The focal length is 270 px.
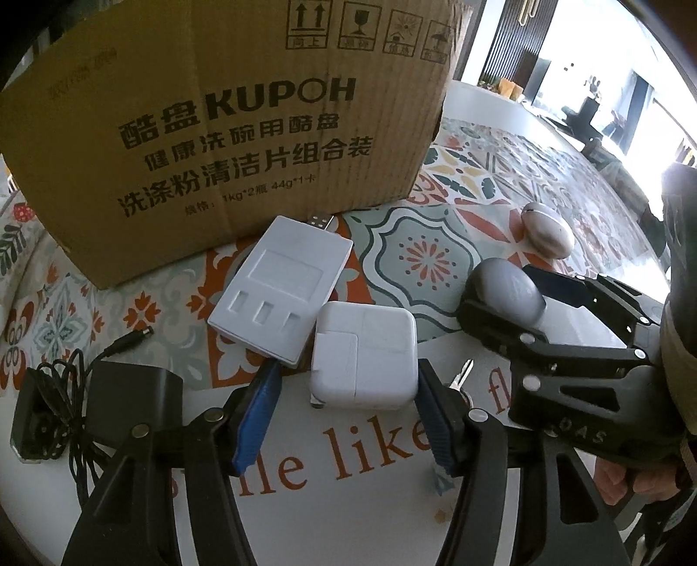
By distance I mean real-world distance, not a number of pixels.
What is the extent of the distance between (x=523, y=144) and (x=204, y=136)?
47.3 centimetres

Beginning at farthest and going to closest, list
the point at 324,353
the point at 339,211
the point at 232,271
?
the point at 339,211
the point at 232,271
the point at 324,353

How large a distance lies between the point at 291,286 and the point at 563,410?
126 mm

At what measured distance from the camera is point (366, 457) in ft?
0.355

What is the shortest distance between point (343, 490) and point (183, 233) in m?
0.159

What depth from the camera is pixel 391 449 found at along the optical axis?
0.111 meters

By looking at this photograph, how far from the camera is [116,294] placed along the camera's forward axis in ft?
0.423

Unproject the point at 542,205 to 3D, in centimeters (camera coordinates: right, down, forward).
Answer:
(17.5, -8.1, 18.1)

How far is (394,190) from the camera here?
177 millimetres

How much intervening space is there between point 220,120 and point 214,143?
12 mm

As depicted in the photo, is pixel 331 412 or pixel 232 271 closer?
pixel 331 412

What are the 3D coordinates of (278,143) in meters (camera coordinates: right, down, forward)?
(-0.032, -0.073, 0.111)

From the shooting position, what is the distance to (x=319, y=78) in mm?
87

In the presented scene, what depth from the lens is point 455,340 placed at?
142 mm

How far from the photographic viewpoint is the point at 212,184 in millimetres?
114

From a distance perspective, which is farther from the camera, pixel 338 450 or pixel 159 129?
pixel 338 450

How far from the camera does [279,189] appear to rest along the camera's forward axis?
138mm

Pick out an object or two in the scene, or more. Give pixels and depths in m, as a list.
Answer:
- white square charger (361, 353): 0.104 m
- tall cardboard box (217, 130): 0.090 m
- key (461, 376): 0.130 m
- black adapter (134, 400): 0.082 m
- flat white USB box (283, 278): 0.129 m
